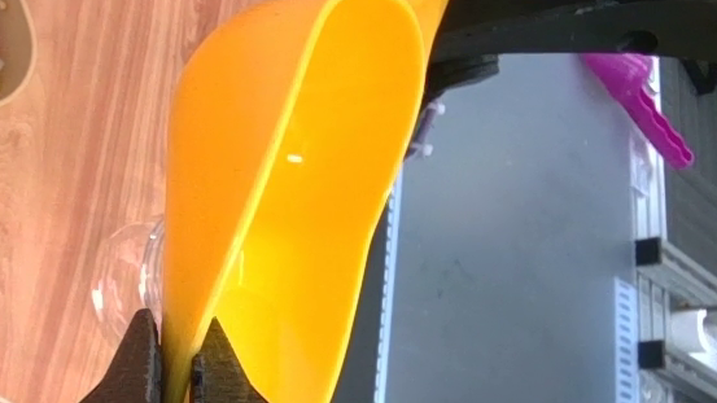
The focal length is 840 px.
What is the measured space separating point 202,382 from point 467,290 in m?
0.593

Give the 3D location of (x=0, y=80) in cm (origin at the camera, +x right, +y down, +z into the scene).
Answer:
(-17.2, -5.9, 38.4)

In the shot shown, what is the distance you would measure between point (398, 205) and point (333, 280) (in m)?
0.465

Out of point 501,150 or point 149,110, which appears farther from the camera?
point 501,150

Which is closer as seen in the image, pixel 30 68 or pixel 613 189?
pixel 30 68

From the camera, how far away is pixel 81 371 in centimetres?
41.3

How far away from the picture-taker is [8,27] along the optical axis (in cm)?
38.4

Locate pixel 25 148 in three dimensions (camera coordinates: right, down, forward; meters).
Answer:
(-0.172, -0.028, 0.413)

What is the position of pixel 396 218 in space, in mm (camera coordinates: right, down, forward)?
(25, 13, 638)

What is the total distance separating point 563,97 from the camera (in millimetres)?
892

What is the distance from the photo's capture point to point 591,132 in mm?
924

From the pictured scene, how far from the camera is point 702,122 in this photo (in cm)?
363.8

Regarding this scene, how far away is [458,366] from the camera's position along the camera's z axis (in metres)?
0.661

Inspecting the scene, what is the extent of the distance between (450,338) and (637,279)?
0.349 m

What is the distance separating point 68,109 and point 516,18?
0.283m

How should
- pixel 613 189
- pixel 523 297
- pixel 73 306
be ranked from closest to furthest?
pixel 73 306 < pixel 523 297 < pixel 613 189

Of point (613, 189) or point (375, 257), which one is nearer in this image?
point (375, 257)

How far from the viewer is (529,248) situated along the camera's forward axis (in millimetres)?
779

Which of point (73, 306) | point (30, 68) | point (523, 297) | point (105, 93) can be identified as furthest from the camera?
point (523, 297)

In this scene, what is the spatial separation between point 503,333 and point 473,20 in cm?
51.2

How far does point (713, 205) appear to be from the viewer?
355.1 centimetres

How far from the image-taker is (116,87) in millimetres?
467

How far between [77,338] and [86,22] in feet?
0.588
